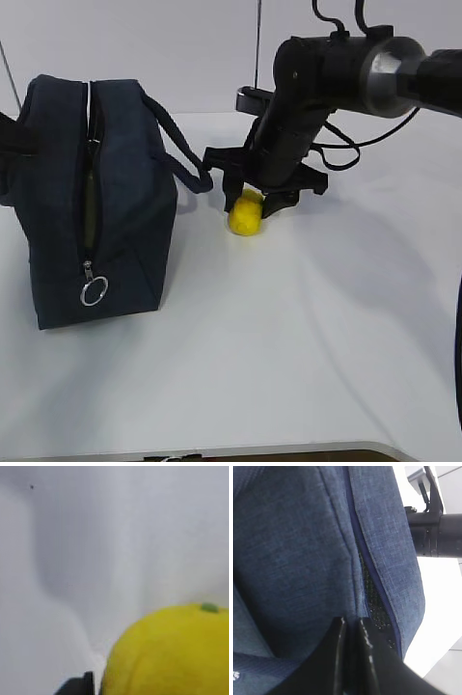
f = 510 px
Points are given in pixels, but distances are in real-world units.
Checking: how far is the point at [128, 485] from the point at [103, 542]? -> About 0.7 inches, straight-line.
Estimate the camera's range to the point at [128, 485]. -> 6.0 inches or so.
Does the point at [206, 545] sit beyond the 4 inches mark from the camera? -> yes
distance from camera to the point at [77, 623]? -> About 6.3 inches.
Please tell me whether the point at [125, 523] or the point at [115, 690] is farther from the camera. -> That would be the point at [125, 523].
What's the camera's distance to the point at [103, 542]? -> The point at [103, 542] sits about 6.2 inches away.
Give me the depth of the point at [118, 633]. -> Roughly 6.1 inches from the viewpoint.
